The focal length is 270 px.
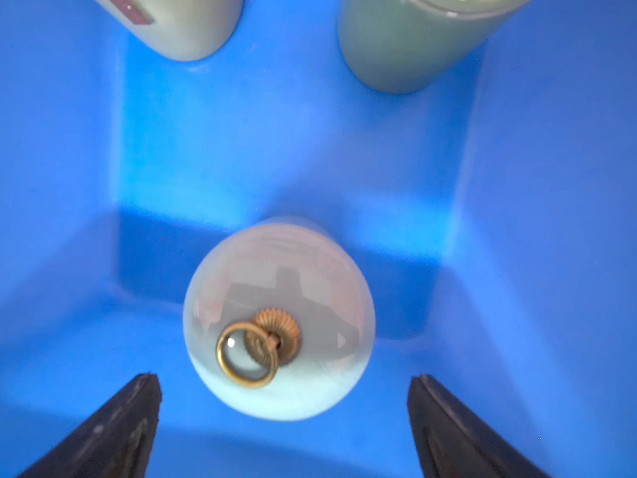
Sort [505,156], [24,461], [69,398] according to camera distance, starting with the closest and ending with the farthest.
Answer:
[24,461], [69,398], [505,156]

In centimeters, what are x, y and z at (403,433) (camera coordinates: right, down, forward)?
(4.1, 9.0, 13.9)

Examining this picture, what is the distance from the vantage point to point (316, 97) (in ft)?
0.598

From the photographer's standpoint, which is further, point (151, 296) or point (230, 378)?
point (151, 296)

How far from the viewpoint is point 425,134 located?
18.9cm

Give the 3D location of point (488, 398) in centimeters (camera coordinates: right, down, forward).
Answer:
(8.6, 7.6, 14.7)

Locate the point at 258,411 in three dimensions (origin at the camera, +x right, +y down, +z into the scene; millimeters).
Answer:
(-26, 69, 113)

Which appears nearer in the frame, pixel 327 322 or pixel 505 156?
pixel 327 322

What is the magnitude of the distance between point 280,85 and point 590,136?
0.520ft

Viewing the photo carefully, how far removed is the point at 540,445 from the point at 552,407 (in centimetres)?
1.5

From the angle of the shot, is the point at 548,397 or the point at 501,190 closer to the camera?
the point at 548,397

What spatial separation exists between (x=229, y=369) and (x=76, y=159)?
16.9 cm

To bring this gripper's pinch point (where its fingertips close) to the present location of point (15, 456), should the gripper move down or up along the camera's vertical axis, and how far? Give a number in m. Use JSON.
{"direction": "down", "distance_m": 0.033}

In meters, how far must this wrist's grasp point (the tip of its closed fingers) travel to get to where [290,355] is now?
0.012

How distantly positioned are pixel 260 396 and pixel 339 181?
13.4 cm

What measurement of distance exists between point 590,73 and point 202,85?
0.202 m

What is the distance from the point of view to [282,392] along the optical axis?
0.363ft

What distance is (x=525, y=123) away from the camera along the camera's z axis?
0.149 m

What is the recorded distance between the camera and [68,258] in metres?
0.163

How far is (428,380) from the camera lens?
0.093 meters

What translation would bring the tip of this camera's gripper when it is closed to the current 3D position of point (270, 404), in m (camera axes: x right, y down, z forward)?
(-0.011, 0.015, 0.018)

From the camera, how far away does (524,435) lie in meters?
0.126

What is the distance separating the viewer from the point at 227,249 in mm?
105

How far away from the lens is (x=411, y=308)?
0.205 m

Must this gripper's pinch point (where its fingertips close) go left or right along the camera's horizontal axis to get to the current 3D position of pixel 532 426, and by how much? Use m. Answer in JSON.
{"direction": "right", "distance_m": 0.100}

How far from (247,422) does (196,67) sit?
20.6 cm

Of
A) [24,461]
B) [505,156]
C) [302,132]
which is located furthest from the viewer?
[302,132]
